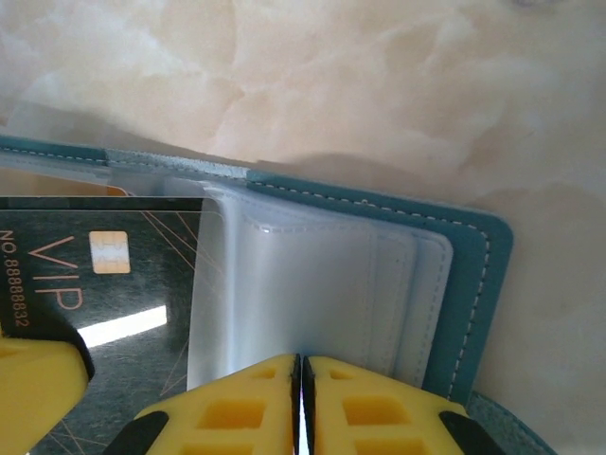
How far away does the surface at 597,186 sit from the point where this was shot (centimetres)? The camera is 6.4 centimetres from the surface at 597,186.
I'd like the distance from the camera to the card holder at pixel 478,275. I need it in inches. 2.9 inches from the camera.
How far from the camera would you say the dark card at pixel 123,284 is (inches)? Close to 3.7 inches.
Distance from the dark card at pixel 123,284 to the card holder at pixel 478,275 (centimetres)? About 8.3 centimetres, straight-line.
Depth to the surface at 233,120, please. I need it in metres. Looks like 0.089 metres.
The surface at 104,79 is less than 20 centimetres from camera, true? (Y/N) Y
